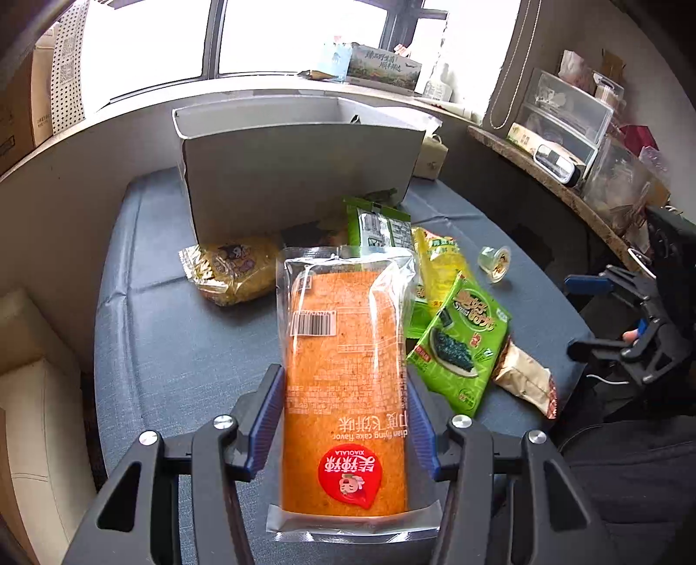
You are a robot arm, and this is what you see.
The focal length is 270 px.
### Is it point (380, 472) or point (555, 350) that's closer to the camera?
Point (380, 472)

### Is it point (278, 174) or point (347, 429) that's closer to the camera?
Point (347, 429)

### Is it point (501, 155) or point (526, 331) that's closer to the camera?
Point (526, 331)

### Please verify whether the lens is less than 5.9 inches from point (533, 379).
Nope

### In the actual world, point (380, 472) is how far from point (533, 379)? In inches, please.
7.3 inches

